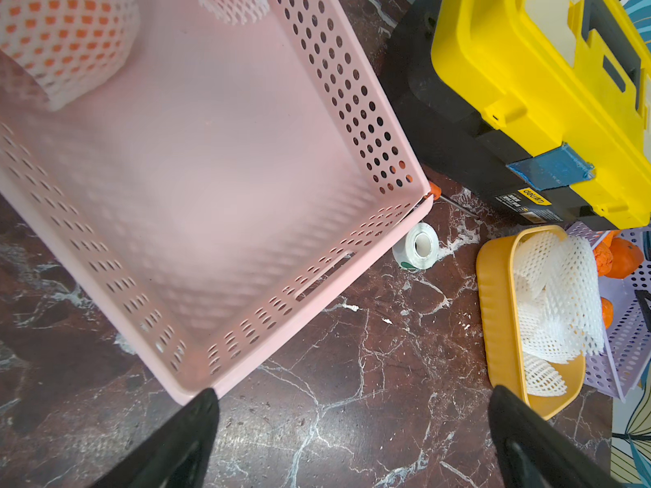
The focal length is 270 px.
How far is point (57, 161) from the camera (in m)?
0.202
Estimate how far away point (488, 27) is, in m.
0.189
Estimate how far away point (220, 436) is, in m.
0.246
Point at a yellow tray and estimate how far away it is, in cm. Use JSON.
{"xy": [496, 255], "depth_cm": 37.6}
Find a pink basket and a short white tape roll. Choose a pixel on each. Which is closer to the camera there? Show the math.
Pink basket: pixel (203, 185), depth: about 24.9 cm
Short white tape roll: pixel (415, 251), depth: about 32.9 cm
Depths: 24.9 < 32.9
Closer to the camera: pink basket
